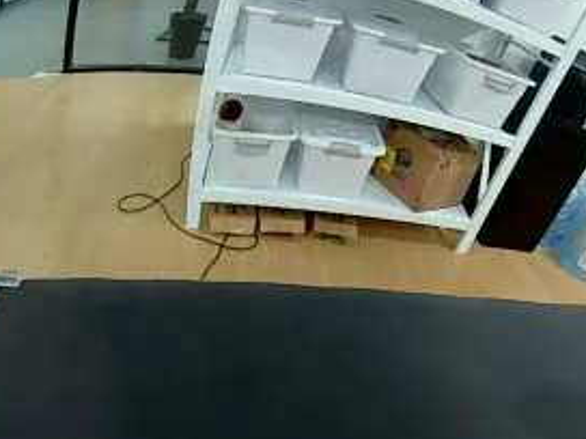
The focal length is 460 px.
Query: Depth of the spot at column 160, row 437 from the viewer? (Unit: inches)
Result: 9.8 inches
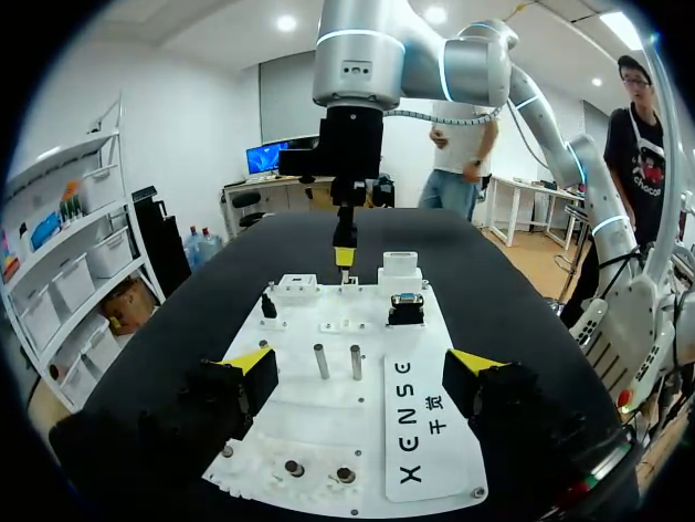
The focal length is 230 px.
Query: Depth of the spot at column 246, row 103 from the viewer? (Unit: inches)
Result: 98.1 inches
